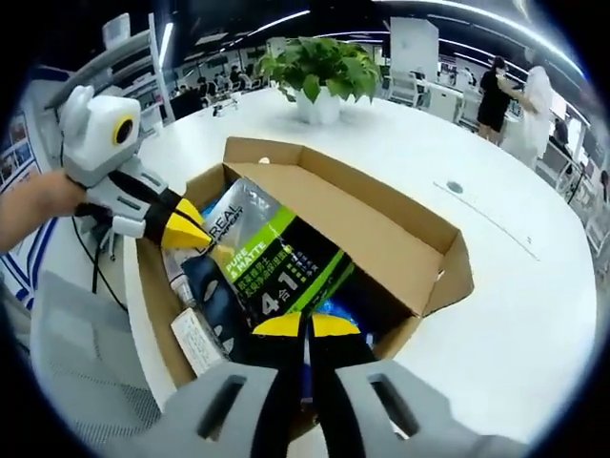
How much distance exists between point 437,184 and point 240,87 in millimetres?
6469

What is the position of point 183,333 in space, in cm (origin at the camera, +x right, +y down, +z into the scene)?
(-10.2, 9.0, 12.7)

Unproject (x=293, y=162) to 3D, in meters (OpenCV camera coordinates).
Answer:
(-0.023, -0.116, 0.357)

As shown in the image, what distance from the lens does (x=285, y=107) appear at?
802 mm

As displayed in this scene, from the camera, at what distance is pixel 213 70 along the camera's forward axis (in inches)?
169.96

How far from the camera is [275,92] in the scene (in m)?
1.22

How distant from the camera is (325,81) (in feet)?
1.44

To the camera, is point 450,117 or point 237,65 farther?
point 237,65

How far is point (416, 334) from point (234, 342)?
179mm

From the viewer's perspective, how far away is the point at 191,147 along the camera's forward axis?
601 mm

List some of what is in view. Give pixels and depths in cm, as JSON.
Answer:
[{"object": "potted plant", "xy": [320, 72], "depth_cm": 42.3}]

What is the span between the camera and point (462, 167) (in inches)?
14.84

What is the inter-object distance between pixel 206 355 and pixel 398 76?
11.772 feet

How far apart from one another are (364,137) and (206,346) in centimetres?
54.7

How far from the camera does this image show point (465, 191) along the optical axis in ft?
1.03

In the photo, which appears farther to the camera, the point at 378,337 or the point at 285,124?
the point at 285,124

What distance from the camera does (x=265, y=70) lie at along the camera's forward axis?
45.6 centimetres

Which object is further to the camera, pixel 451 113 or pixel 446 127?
pixel 451 113
